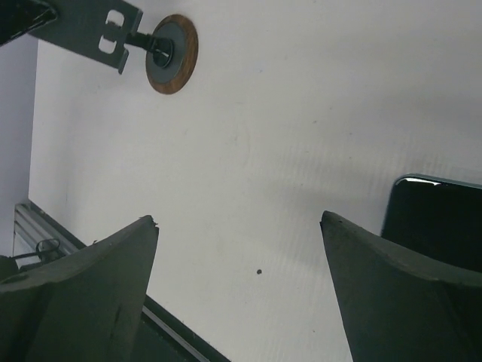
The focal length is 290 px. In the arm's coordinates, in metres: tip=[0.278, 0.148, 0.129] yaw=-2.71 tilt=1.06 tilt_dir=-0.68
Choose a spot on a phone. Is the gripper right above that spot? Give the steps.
Phone: pixel (434, 214)
Spot straight below the gripper: (328, 208)
Offset right in the picture: about 0.074 m
Offset up in the picture: about -0.001 m
Picture right, in the arm's axes = (cos(yaw), sin(yaw)) = (cos(-2.71), sin(-2.71)) = (-0.908, -0.418)
Picture up, in the arm's axes = (-sin(yaw), cos(yaw)) = (0.418, -0.908)
Move = offset right * picture right + offset up * picture up = 0.074 * (-0.908, -0.418) + (-0.001) * (0.418, -0.908) = (-0.068, -0.030) m
Target = tip + move = (0.278, 0.148) + (-0.068, -0.030) = (0.210, 0.118) m
Distance to move = sqrt((-0.068)^2 + (-0.030)^2) = 0.074 m
Lined up (within 0.02 m)? 0.074 >= 0.02, so no
